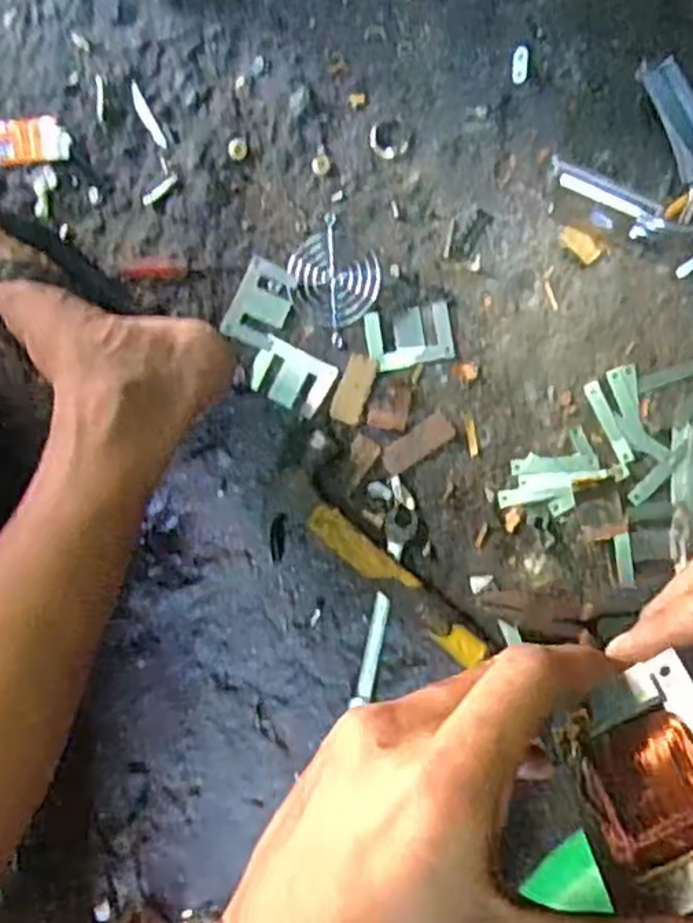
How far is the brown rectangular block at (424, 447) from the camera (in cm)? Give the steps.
Edge pixels: (384, 469), (451, 421)
Real span ≈ 6.3 cm
Apparent span = sqrt((451 - 384)^2 + (469 - 421)^2) = 82 px
Focal length ≈ 820 px
Depth = focal length * real span / apparent span = 820 * 6.3 / 82 = 63.0 cm
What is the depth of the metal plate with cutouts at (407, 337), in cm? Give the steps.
Edge pixels: (365, 345), (452, 330)
Real span ≈ 6.8 cm
Apparent span = sqrt((452 - 365)^2 + (345 - 330)^2) = 88 px
Depth = focal length * real span / apparent span = 820 * 6.8 / 88 = 63.4 cm
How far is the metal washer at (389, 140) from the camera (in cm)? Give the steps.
Edge pixels: (389, 120), (389, 161)
Real span ≈ 3.3 cm
Apparent span = 161 - 120 = 41 px
Depth = focal length * real span / apparent span = 820 * 3.3 / 41 = 66.0 cm
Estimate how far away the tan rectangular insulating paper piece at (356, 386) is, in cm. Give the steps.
Edge pixels: (366, 355), (340, 423)
Real span ≈ 5.7 cm
Apparent span = sqrt((366 - 340)^2 + (423 - 355)^2) = 73 px
Depth = focal length * real span / apparent span = 820 * 5.7 / 73 = 64.0 cm
